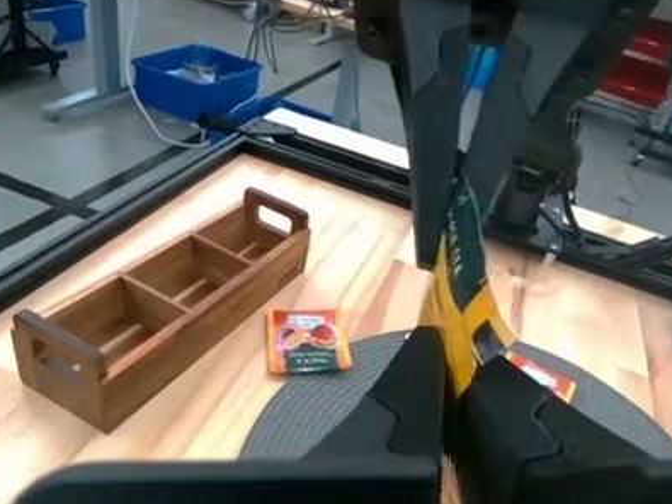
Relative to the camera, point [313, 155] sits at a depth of 29.2 inches.
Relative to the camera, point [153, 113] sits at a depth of 112.7 inches.
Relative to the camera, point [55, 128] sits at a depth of 101.5 inches.
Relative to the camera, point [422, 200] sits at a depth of 4.7 inches.
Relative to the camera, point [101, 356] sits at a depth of 13.6 inches.
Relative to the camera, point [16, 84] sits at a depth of 113.6 inches.
